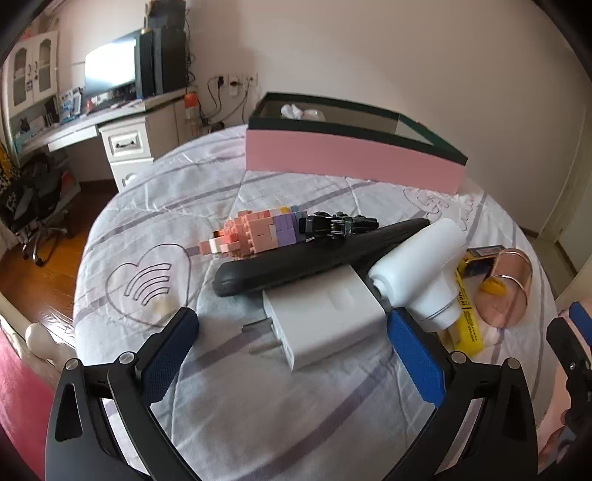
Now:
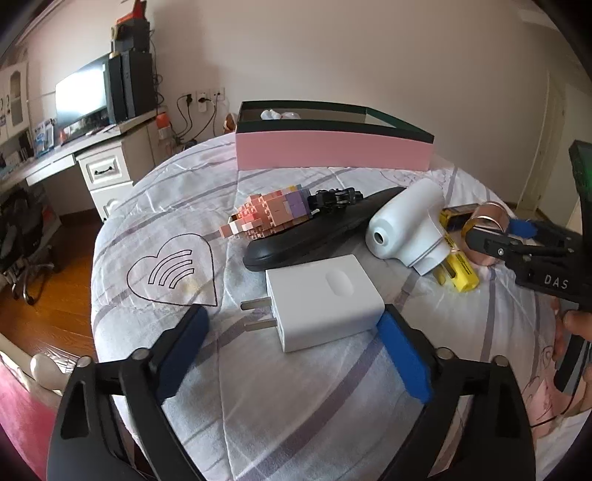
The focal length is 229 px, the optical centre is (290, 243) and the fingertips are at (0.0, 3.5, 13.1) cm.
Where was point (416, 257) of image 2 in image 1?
[422, 317]
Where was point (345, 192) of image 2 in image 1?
[342, 222]
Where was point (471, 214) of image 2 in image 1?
[493, 261]
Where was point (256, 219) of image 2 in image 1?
[234, 242]
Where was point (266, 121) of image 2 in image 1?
[282, 120]
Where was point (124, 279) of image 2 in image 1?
[104, 284]
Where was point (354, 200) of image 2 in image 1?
[351, 233]
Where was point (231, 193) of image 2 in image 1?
[230, 198]
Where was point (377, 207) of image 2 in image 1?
[385, 243]
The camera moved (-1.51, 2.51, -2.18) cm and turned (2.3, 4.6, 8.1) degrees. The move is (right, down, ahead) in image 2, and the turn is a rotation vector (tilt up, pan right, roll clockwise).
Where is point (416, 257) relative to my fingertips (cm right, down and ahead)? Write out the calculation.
Match in image 1: (422, 317)
Lens distortion: too large to triangulate
Depth by eye ~ 12.7 cm
Right of the camera ~ 7.9 cm
Down from the camera ~ 0.9 cm
Offset = (right, down, depth) - fingertips = (7.9, 0.9, 12.7) - (0.0, 3.5, 13.1) = (7.9, -2.6, -0.4) cm
Would the fingertips close on that exact spot? no
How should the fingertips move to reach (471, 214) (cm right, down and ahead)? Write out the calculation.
Match in image 1: (493, 261)
Lens distortion: too large to triangulate
Depth by eye ~ 17.4 cm
Right of the camera ~ 18.2 cm
Down from the camera ~ -2.9 cm
Offset = (right, down, depth) - fingertips = (18.2, -2.9, 17.4) - (0.0, 3.5, 13.1) = (18.2, -6.4, 4.3) cm
Would the fingertips close on that exact spot? no
